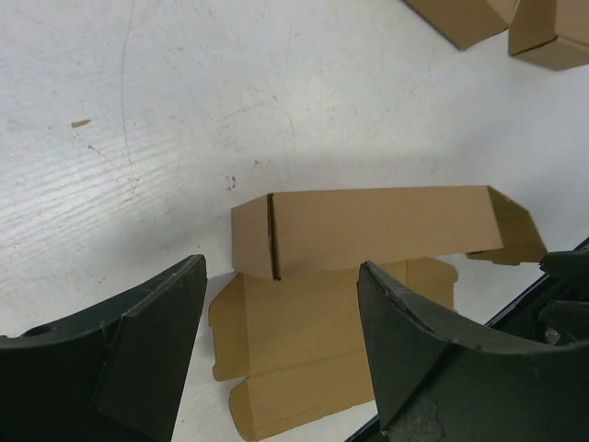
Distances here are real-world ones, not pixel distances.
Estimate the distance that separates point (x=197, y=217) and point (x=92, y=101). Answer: They're about 10.7 centimetres apart.
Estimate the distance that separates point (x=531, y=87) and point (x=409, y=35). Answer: They're about 18.9 centimetres apart.
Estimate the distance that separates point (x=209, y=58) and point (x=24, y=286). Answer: They're about 20.7 centimetres apart.
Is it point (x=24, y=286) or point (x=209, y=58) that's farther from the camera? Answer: It's point (x=209, y=58).
